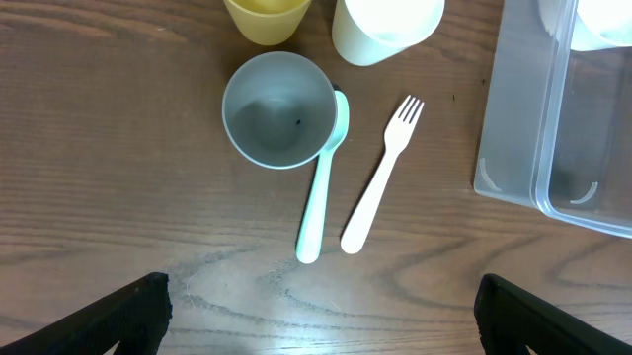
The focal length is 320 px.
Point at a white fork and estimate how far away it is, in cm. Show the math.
Pixel: (400, 127)
Endpoints: (347, 253), (413, 96)
Size in pixels = √((413 − 347)² + (253 − 96)²) = 170 px
True size ≈ 16.5 cm
Distance = focal length × true size ÷ size in pixels = 320 × 16.5 ÷ 170 = 31.1 cm
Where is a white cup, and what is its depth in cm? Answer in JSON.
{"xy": [380, 26], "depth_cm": 21.9}
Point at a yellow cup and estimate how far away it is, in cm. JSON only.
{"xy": [267, 19], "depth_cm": 21.8}
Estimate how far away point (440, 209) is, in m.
0.325
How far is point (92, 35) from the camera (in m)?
0.267
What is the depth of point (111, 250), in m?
0.275
